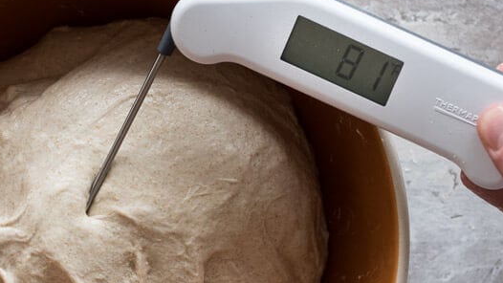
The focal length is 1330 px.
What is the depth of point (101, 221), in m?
0.58
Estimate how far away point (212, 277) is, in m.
0.60
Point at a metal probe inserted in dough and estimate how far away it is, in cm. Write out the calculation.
Location: (129, 119)
Edges: (83, 212), (169, 28)
Span in the image = √((169 − 83)² + (212 − 28)²) = 203 px
Actual span ≈ 8.5 cm
Depth = focal length × actual span ÷ span in the image = 1330 × 8.5 ÷ 203 = 55.7 cm
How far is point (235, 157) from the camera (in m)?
0.59
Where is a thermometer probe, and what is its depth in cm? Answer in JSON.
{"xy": [341, 68], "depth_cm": 53.4}
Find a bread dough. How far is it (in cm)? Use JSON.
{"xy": [110, 271], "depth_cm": 58.5}
